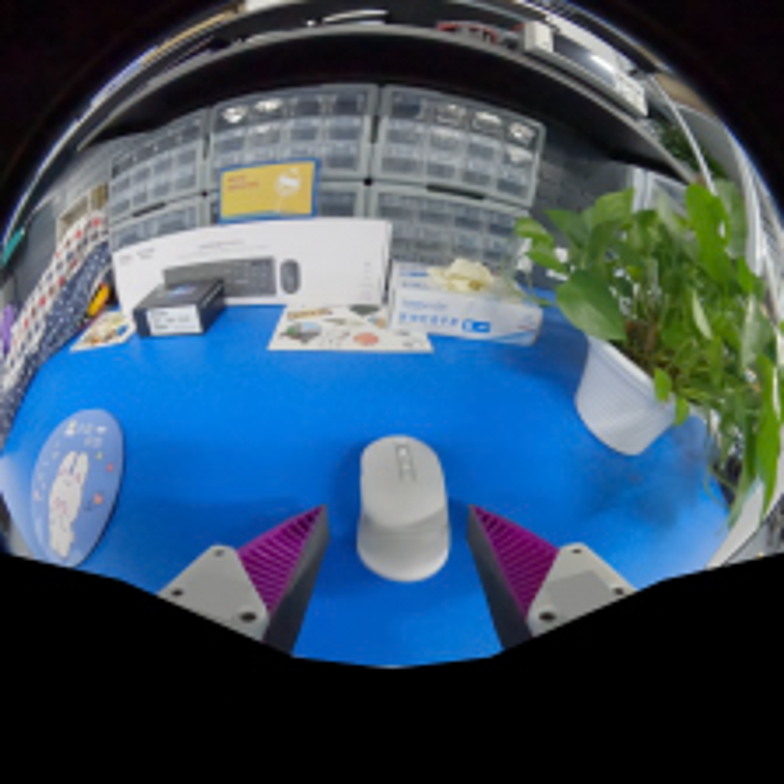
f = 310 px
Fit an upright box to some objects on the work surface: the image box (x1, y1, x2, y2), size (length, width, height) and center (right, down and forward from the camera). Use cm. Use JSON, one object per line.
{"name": "white computer mouse", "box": [357, 434, 452, 581], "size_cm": [11.1, 5.9, 3.4], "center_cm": [0.7, 7.9, 20.6]}

